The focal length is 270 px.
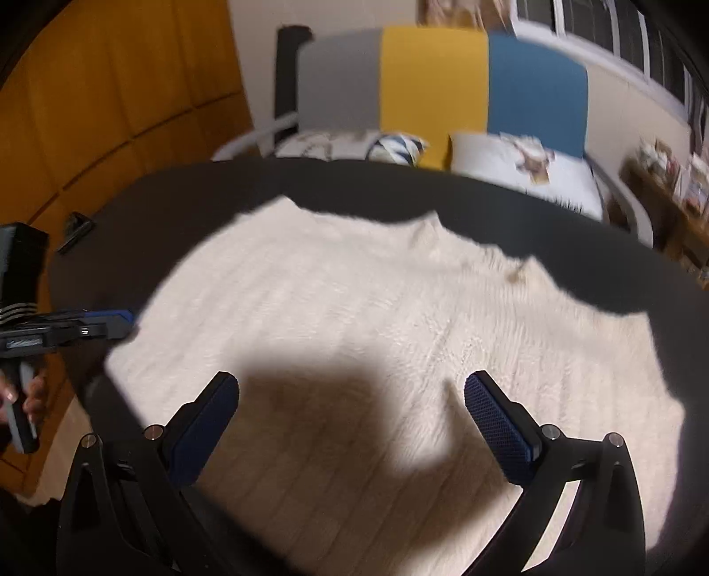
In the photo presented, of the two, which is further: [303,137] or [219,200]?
[303,137]

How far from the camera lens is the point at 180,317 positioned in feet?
0.584

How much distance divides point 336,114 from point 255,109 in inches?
28.09

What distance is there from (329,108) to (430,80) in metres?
0.422

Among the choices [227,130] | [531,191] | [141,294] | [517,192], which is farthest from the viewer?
[227,130]

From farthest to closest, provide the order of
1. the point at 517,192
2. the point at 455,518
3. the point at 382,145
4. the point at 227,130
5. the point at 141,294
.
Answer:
1. the point at 227,130
2. the point at 382,145
3. the point at 517,192
4. the point at 141,294
5. the point at 455,518

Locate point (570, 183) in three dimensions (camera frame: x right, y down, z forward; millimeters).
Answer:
(650, -332, 558)

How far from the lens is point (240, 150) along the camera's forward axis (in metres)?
0.789

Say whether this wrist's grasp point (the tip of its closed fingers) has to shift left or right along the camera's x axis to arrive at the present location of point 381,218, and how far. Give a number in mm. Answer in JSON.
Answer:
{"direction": "right", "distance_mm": 37}

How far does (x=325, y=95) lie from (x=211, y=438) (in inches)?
46.63

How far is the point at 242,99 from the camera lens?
4.003ft

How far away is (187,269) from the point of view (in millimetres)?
205

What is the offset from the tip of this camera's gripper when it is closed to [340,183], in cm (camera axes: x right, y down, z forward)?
(-1.5, -20.9, 26.7)

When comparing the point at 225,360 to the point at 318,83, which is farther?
the point at 318,83

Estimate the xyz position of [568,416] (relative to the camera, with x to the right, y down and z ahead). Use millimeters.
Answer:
(133, 74, 114)

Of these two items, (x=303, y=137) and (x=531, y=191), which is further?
(x=303, y=137)

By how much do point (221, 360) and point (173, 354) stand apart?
0.143ft

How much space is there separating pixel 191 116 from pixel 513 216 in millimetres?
1457

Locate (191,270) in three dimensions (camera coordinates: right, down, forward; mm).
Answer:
(-135, -21, 205)

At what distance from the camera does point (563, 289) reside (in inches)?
8.78

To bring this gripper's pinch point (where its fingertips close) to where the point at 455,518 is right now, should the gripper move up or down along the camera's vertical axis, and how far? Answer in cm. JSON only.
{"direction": "down", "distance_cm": 6.8}

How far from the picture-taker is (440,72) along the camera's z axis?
2.200ft

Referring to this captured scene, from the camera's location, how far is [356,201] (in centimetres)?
35.4

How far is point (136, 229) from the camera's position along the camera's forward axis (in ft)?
1.349

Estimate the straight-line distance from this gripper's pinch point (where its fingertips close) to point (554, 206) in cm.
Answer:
42.9

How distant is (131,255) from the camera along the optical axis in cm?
34.8

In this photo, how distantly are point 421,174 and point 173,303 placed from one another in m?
0.391
